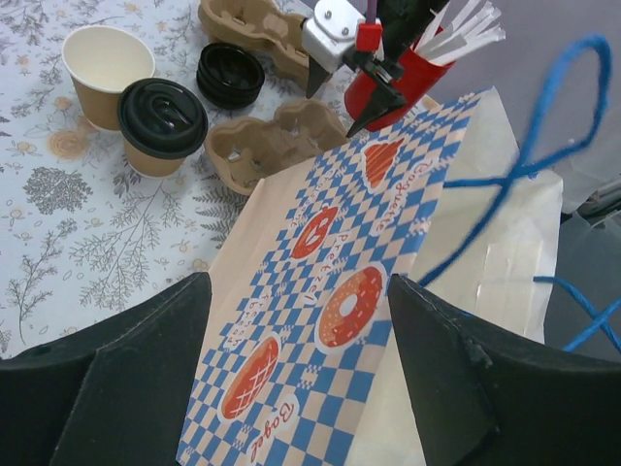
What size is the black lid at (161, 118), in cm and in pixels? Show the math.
Actual size ≈ 8.6 cm
Edges: (119, 104), (206, 133)
Size in the image = sqrt((206 - 119)^2 + (133 - 104)^2) = 92 px
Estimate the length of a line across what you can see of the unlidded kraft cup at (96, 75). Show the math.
Actual size ≈ 9.1 cm
Edges: (80, 102), (125, 32)
Size in the image = sqrt((125 - 80)^2 + (102 - 32)^2) = 83 px
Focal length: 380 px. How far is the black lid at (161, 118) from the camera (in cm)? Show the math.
Depth = focal length * actual size / size in the image = 380 * 8.6 / 92 = 35.5 cm
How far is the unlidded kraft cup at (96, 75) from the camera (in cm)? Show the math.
Depth = focal length * actual size / size in the image = 380 * 9.1 / 83 = 41.7 cm
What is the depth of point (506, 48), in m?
0.682
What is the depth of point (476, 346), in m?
0.079
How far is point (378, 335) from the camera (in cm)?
17.0
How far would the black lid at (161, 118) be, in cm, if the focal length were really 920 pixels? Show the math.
Depth = focal length * actual size / size in the image = 920 * 8.6 / 92 = 86.0 cm
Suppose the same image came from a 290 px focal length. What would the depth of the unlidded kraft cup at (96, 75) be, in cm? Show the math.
Depth = focal length * actual size / size in the image = 290 * 9.1 / 83 = 31.8 cm
